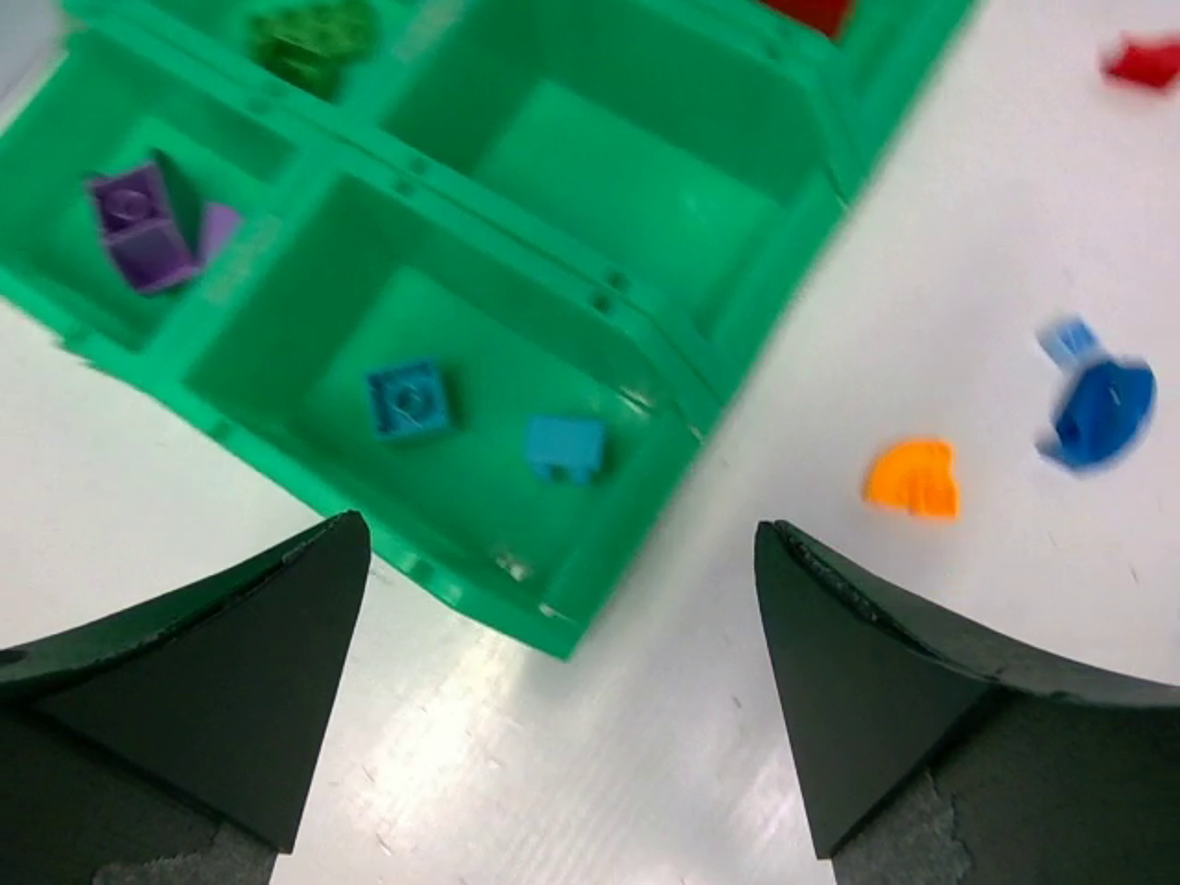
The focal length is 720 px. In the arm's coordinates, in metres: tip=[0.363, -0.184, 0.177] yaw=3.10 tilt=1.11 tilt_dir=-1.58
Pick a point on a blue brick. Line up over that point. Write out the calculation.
Blue brick: at (408, 395)
Going straight down, the gripper lands at: (597, 572)
Offset right in the image ≈ -0.085 m
Offset up in the image ≈ 0.078 m
Image right, in the arm's axes = (cos(yaw), sin(yaw)) = (cos(3.10), sin(3.10)) = (-0.999, 0.042)
Image up, in the arm's axes = (-sin(yaw), cos(yaw)) = (-0.042, -0.999)
Move = offset right × image right + offset up × image up = -0.085 × (-0.999, 0.042) + 0.078 × (-0.042, -0.999) = (0.082, -0.081) m
Target = tip + move = (0.363, -0.184) + (0.082, -0.081) = (0.445, -0.265) m
Length of the move = √(0.082² + (-0.081)²) = 0.115 m
Lined up already (within 0.02 m)? 0.115 ≥ 0.02, so no
